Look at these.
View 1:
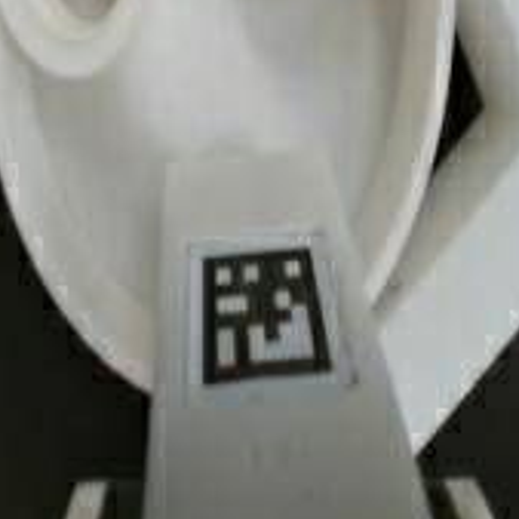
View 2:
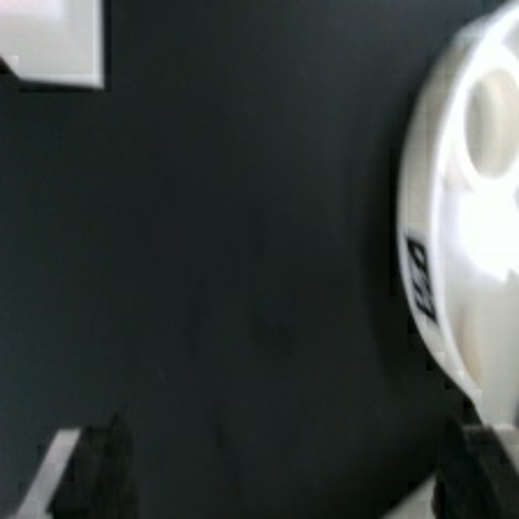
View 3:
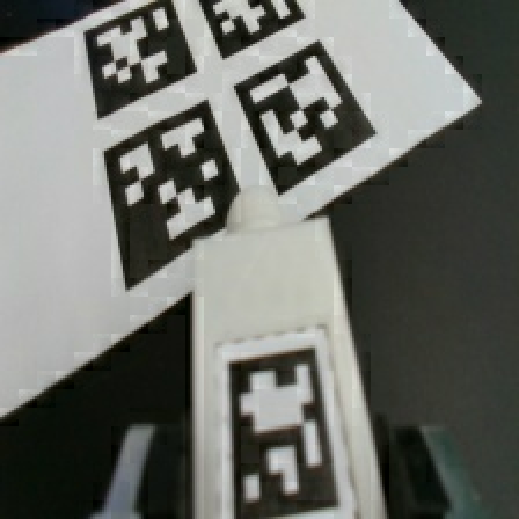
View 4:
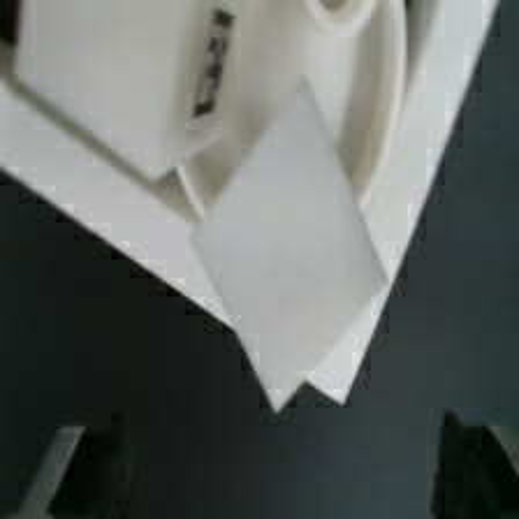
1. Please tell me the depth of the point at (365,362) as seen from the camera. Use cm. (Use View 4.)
21.5 cm
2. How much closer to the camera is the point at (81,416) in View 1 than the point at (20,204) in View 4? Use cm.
4.2 cm
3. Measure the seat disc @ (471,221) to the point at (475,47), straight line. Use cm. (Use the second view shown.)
4.8 cm
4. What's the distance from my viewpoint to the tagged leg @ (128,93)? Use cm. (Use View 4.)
9.1 cm
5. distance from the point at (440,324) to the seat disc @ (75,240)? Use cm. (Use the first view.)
9.2 cm
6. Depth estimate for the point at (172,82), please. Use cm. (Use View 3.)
17.7 cm
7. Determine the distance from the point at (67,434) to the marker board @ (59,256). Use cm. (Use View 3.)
4.4 cm
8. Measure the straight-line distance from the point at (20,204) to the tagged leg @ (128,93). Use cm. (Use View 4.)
13.5 cm
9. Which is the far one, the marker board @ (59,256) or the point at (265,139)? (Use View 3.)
the point at (265,139)
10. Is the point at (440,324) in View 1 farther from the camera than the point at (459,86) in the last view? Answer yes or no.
no
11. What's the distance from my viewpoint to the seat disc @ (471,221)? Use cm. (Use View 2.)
17.0 cm
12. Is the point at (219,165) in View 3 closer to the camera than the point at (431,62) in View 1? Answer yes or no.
no
